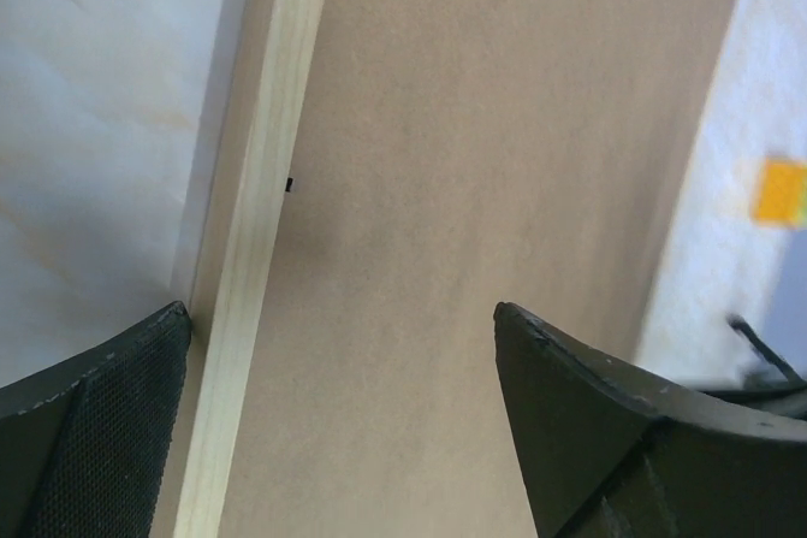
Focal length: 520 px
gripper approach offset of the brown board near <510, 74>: 12.1 cm
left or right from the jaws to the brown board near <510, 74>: Right
